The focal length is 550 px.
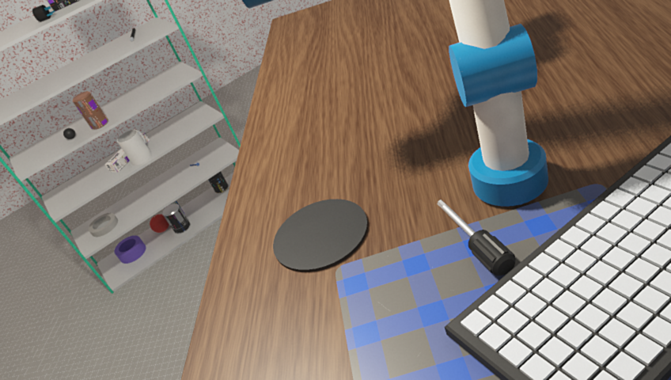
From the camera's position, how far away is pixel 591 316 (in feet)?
1.276

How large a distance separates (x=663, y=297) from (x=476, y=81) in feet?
0.684

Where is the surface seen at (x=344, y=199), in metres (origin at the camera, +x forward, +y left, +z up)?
(0.602, -0.010, -0.011)

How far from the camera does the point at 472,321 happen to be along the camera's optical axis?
41.6 centimetres

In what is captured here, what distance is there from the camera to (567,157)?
1.800 feet

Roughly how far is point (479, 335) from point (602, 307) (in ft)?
0.291

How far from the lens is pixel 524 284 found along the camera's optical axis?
427mm

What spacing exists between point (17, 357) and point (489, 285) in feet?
6.945

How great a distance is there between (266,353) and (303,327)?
0.039 metres

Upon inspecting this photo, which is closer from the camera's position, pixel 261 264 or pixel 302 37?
pixel 261 264

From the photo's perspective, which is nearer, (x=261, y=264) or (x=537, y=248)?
(x=537, y=248)

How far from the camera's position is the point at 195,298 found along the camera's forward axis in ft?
6.504

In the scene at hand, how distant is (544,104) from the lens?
630 millimetres

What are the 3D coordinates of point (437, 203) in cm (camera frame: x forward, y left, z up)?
(53.7, -10.0, -1.4)

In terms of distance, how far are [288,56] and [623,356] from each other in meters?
0.759

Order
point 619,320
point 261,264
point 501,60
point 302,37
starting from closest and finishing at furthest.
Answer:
point 619,320, point 501,60, point 261,264, point 302,37

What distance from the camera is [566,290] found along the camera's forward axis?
0.415 m

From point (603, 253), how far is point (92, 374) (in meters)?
1.841

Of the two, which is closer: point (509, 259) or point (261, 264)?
point (509, 259)

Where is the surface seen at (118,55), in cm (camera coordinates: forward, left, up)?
(188.8, 74.6, 46.3)

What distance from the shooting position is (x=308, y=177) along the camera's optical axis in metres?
0.664

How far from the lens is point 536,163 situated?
0.503 m

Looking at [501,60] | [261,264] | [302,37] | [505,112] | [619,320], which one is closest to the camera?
[619,320]
